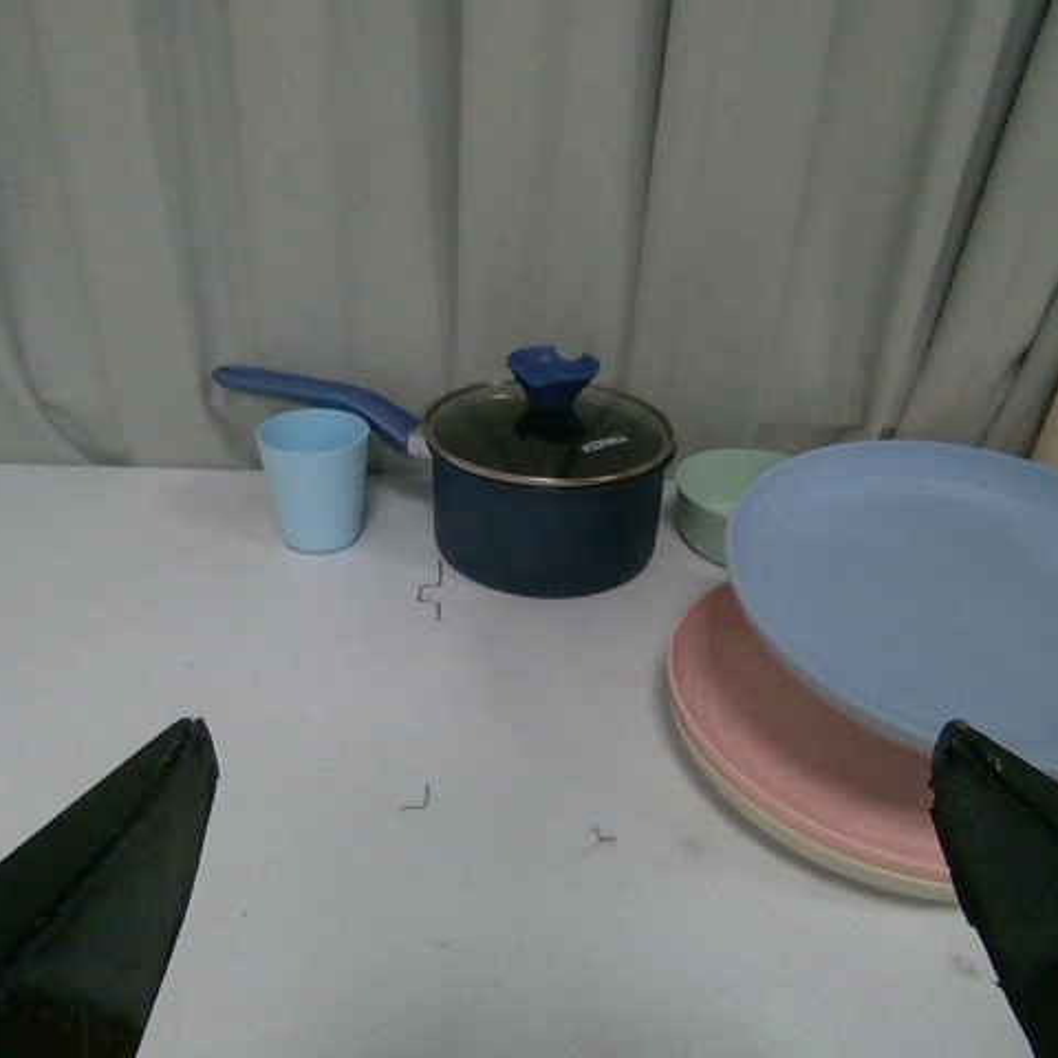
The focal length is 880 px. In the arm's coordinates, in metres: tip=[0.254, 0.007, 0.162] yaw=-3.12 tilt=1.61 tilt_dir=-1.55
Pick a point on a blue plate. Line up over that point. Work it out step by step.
Blue plate: pixel (959, 594)
Where the gripper would land: below the image
Offset right in the image ≈ 0.242 m
Offset up in the image ≈ 0.296 m
Image right, in the arm's axes = (cos(yaw), sin(yaw)) = (cos(-3.12), sin(-3.12)) = (-1.000, -0.022)
Image up, in the arm's axes = (-sin(yaw), cos(yaw)) = (0.022, -1.000)
Move = offset right · image right + offset up · image up = 0.242 · (-1.000, -0.022) + 0.296 · (0.022, -1.000) = (-0.235, -0.301) m
Target = tip + move = (0.254, 0.007) + (-0.235, -0.301) = (0.019, -0.294) m
Distance to move = √((-0.235)² + (-0.301)²) = 0.382 m
Lined up before moving (within 0.02 m)? 0.382 ≥ 0.02, so no
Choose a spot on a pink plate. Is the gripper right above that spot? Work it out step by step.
Pink plate: pixel (796, 761)
Where the gripper would land: below the image
Offset right in the image ≈ 0.157 m
Offset up in the image ≈ 0.248 m
Image right, in the arm's axes = (cos(yaw), sin(yaw)) = (cos(-3.12), sin(-3.12)) = (-1.000, -0.022)
Image up, in the arm's axes = (-sin(yaw), cos(yaw)) = (0.022, -1.000)
Move = offset right · image right + offset up · image up = 0.157 · (-1.000, -0.022) + 0.248 · (0.022, -1.000) = (-0.152, -0.251) m
Target = tip + move = (0.254, 0.007) + (-0.152, -0.251) = (0.102, -0.244) m
Distance to move = √((-0.152)² + (-0.251)²) = 0.293 m
Lined up (within 0.02 m)? 0.293 ≥ 0.02, so no
